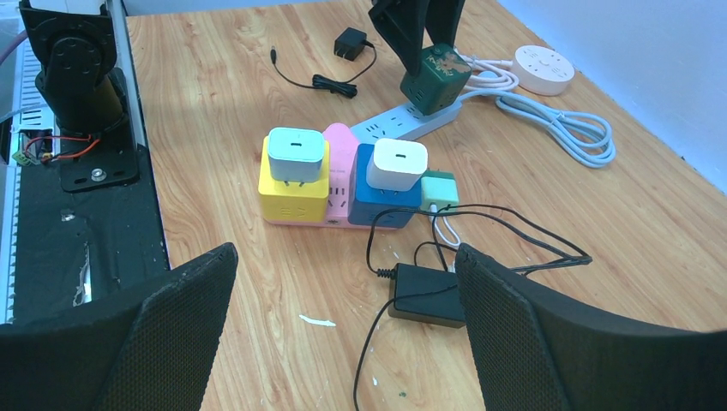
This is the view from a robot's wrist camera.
- Suppose a haze effect is added that grows stronger toward the top of the picture; which of the charger plug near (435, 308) or the yellow cube near (294, 201) looks hazier?
1. the charger plug
2. the yellow cube
- 2. the yellow cube
- Would a rightward swipe starting at the charger plug, as seen by the camera, head toward the yellow cube near (294, 201)?
1. no
2. yes
- 1. no
- In a mirror-image copy of this picture, where would the yellow cube near (294, 201) be relative to the charger plug: right or left?
1. left
2. right
- 2. right
- Moving straight at a fixed speed, which of the white power strip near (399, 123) or the white charger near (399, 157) would take the camera more seconds to touch?
1. the white charger
2. the white power strip
- 2. the white power strip
